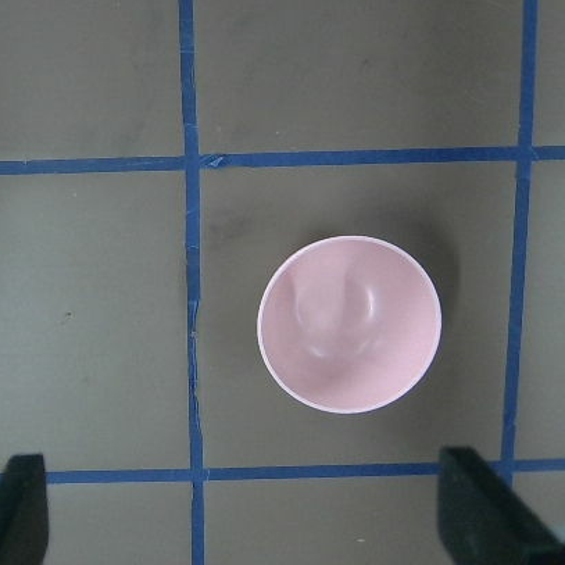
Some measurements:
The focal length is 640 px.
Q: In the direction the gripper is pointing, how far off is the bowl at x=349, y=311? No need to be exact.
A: 0.31 m
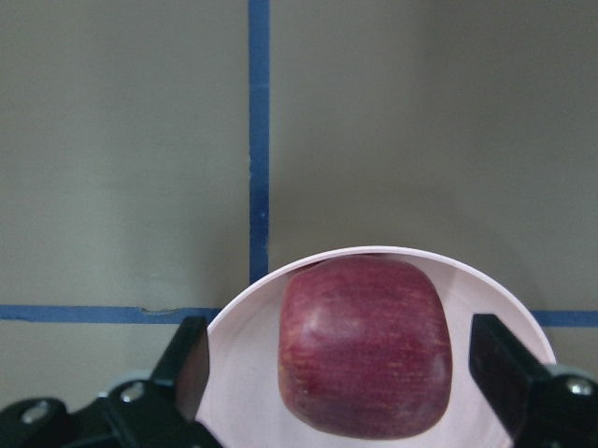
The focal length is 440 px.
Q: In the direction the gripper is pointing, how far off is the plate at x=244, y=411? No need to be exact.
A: 0.07 m
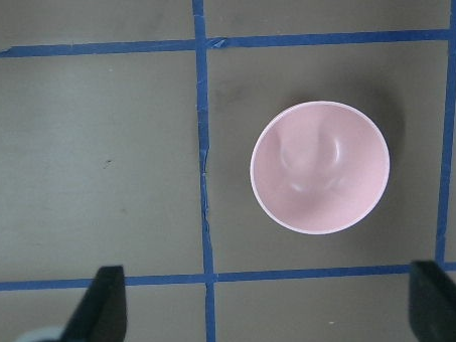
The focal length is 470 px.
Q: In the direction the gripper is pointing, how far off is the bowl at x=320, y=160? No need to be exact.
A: 0.29 m
